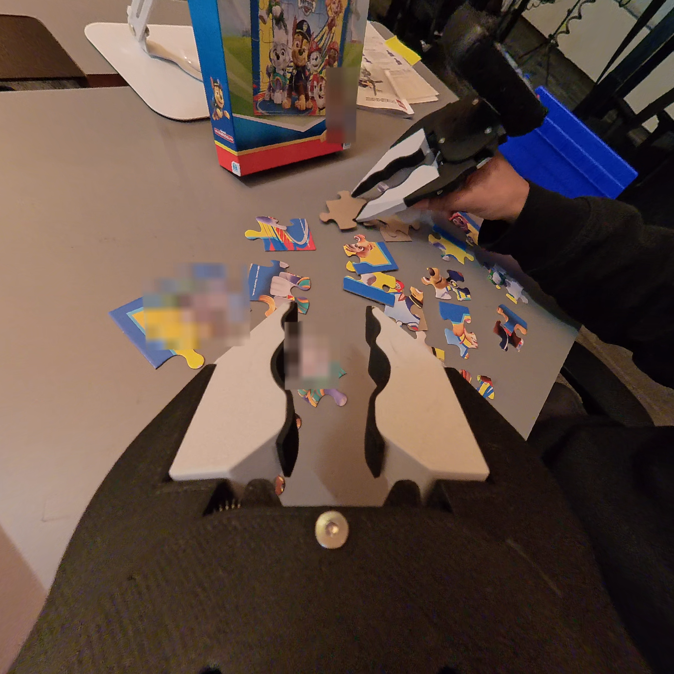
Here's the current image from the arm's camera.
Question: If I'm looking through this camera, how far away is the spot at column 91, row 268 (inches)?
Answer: 8.8 inches

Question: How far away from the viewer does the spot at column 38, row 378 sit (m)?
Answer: 0.184 meters

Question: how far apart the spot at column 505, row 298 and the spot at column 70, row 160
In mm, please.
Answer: 509 millimeters

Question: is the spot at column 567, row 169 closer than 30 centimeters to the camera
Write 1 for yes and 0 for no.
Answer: 0

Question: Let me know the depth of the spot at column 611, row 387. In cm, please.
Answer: 48.3 centimeters

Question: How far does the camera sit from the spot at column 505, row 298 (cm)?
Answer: 39.7 centimeters

